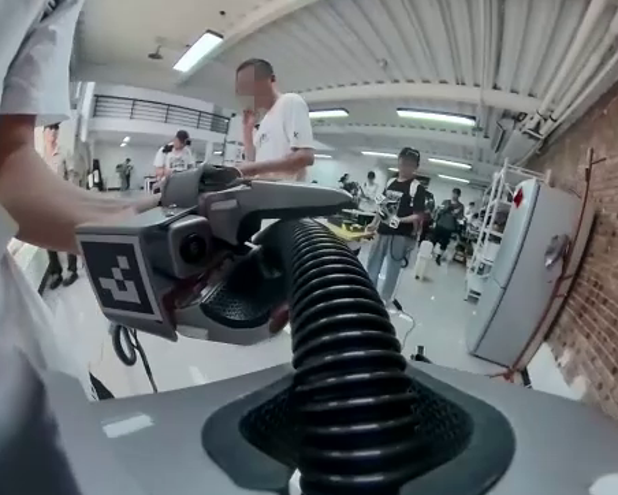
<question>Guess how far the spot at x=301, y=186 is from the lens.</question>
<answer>0.14 m</answer>
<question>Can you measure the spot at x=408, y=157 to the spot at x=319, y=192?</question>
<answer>1.89 m</answer>
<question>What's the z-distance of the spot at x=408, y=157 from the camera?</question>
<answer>1.64 m</answer>
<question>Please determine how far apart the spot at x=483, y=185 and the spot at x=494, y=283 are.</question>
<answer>4.12 m</answer>
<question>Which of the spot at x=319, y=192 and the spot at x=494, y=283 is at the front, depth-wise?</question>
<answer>the spot at x=319, y=192</answer>
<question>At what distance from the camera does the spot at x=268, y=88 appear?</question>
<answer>1.02 m</answer>
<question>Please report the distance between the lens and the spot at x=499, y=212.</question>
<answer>1.98 m</answer>
